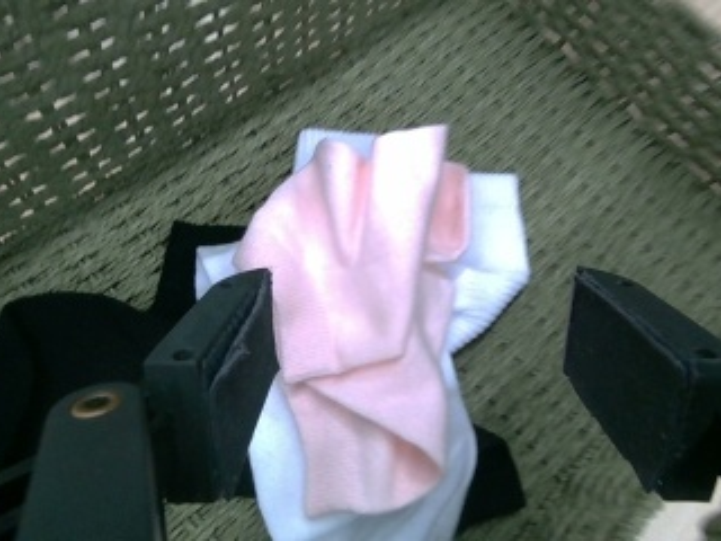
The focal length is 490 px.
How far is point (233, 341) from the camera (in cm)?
7.9
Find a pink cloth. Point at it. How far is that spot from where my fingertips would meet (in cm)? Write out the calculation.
Where the fingertips would meet: pixel (415, 303), depth ≈ 11.4 cm
Pink cloth: pixel (359, 231), depth ≈ 18.6 cm
Ahead = object depth - fingertip depth = 18.6 - 11.4 = 7.2 cm
Right of the fingertips ≈ -1.5 cm
Down from the fingertips ≈ -2.3 cm
Distance = √(ahead² + right² + down²) = √(7.2² + (-1.5)² + (-2.3)²) = 7.7 cm
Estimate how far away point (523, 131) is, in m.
0.283
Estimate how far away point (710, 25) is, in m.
0.236
